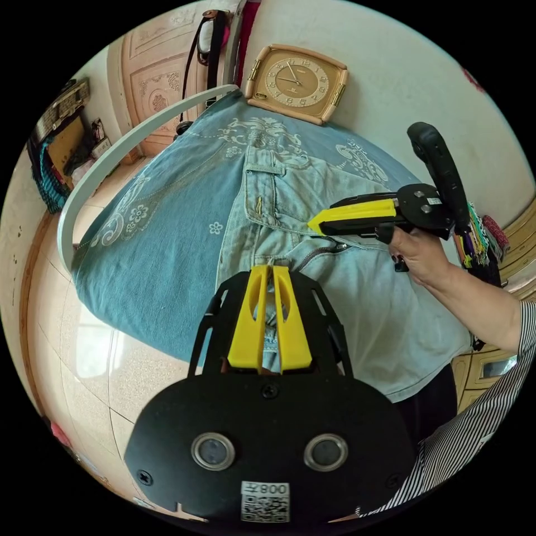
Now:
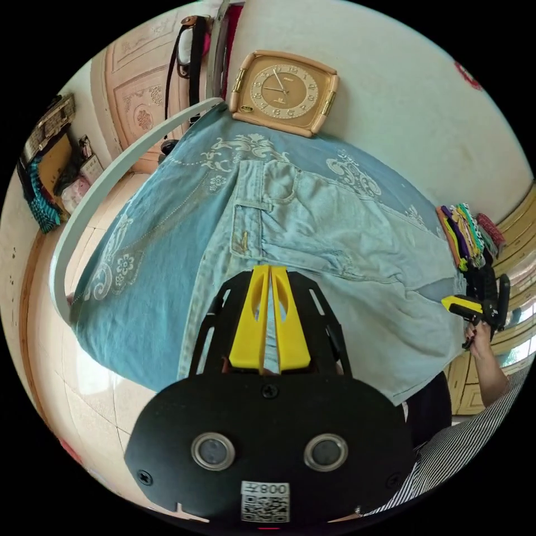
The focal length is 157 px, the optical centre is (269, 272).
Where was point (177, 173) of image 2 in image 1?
[195, 142]
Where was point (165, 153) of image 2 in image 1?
[180, 133]
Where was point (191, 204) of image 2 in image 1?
[208, 167]
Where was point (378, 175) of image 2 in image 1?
[385, 164]
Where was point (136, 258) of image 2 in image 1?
[150, 208]
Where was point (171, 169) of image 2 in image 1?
[189, 139]
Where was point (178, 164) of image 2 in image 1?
[196, 136]
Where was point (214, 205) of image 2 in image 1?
[230, 168]
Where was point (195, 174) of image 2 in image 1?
[212, 144]
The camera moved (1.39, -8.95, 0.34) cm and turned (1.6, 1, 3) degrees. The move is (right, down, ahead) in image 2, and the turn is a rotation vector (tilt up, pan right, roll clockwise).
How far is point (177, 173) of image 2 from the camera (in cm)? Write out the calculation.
In image 1: (195, 142)
Lens distortion: too large to triangulate
Depth ≈ 36.3 cm
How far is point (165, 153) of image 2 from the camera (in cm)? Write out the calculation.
In image 1: (180, 133)
Lens distortion: too large to triangulate
Depth ≈ 62.8 cm
